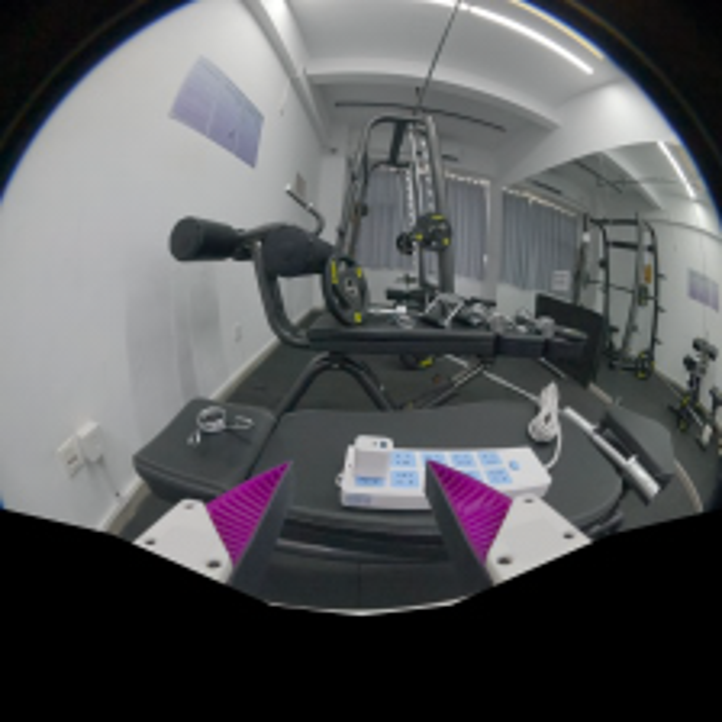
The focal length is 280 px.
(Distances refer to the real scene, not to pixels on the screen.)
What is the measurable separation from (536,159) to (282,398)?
13.298ft

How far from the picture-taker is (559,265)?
407.1cm

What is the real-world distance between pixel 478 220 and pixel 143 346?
4.885m

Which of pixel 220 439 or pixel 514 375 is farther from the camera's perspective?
pixel 514 375

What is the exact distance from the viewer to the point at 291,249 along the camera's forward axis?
0.666 metres

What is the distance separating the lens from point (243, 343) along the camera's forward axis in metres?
1.756

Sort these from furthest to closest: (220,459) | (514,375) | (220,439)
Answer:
(514,375), (220,439), (220,459)

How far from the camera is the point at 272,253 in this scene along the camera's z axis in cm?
67.3

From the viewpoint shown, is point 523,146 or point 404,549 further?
point 523,146

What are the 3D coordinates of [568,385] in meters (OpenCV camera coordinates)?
(1.865, 0.227, 2.016)

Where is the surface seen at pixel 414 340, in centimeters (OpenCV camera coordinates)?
(17.2, -6.5, 90.7)

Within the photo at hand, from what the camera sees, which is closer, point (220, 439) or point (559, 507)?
point (559, 507)

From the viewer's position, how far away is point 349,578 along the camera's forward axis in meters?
0.623

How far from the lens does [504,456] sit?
37.3 cm

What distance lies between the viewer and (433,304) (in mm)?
1088

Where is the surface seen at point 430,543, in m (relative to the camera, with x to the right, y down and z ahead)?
(0.086, 0.229, 0.290)

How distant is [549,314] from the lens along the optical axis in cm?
259.7

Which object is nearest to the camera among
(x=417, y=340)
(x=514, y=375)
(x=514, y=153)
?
(x=417, y=340)

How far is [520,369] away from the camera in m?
2.378

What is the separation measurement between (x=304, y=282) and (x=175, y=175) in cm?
264.7

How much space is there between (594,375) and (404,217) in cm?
352.8

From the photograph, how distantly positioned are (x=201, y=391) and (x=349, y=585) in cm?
112.5

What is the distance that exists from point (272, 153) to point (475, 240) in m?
3.685
